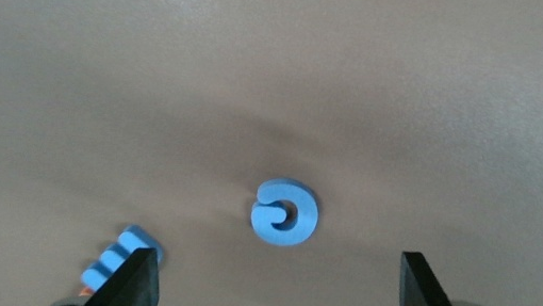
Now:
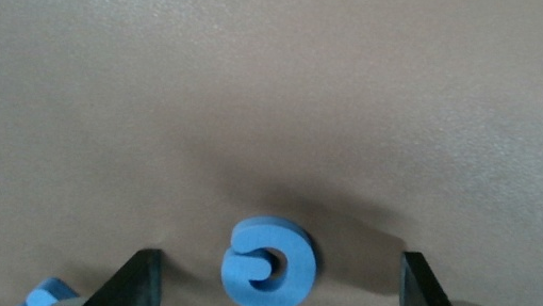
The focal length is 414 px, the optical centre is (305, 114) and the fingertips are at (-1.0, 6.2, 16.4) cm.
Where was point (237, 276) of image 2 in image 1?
[262, 220]
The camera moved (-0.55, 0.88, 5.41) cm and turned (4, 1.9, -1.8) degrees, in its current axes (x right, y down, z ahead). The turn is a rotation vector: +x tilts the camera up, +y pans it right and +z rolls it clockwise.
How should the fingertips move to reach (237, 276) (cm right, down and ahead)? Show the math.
Match in image 1: (262, 220)
Lens distortion: small
Corrected for the turn = (262, 220) rotated by (-4, -1.9, 1.8) degrees = (243, 250)
Disparity in y = 250 − 276 = -26 px
Pixels from centre = 250 − 114 = 136 px
Depth = (focal length × move down − pixels from centre × move ahead) ÷ disparity = (414 × 0.88 − 136 × 5.41) ÷ (-26) = (364.32 − 735.76) ÷ (-26) = -371.44 ÷ (-26) = 14.3 cm
Right of the camera = (x − centre x) × depth ÷ focal length = (237 − 305) × 14.3 ÷ 414 = -2.3 cm
Down from the camera = (y − centre y) × depth ÷ focal length = (276 − 114) × 14.3 ÷ 414 = 5.6 cm
From the fingertips = (right, down, depth) − fingertips = (-2.3, 5.6, 14.3) − (-1.0, 6.2, 16.4) = (-1.3, -0.6, -2.1) cm
Between the fingers? yes
